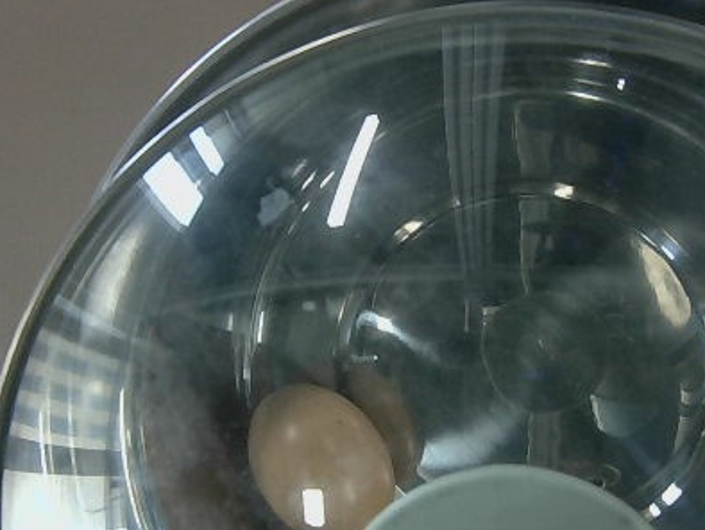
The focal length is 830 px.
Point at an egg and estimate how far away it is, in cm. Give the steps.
Location: (317, 453)
Endpoints: (273, 506), (364, 415)
Apparent size = sqrt((364 - 273)^2 + (506 - 415)^2) = 129 px
True size: about 4.1 cm
Depth = focal length * true size / apparent size = 830 * 4.1 / 129 = 26.4 cm
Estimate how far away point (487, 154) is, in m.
0.247
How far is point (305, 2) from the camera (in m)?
0.183
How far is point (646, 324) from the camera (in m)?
0.277
